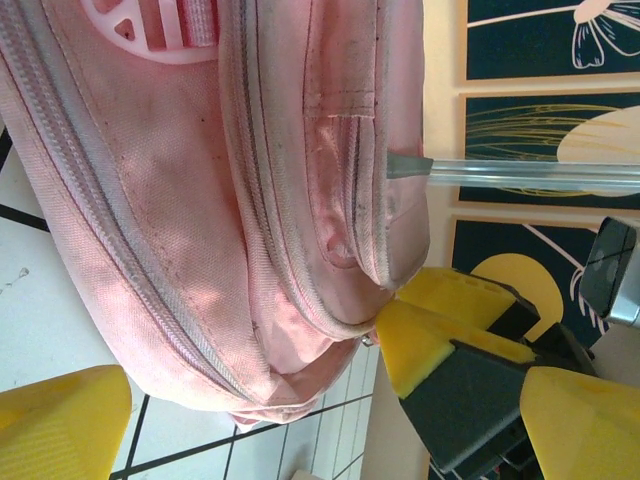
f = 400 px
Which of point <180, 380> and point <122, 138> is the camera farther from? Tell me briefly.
Point <180, 380> is the farther one.
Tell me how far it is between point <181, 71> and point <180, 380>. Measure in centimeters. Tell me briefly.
That's roughly 11.0 cm.
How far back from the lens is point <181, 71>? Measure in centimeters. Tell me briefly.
It's 12.4 cm away.
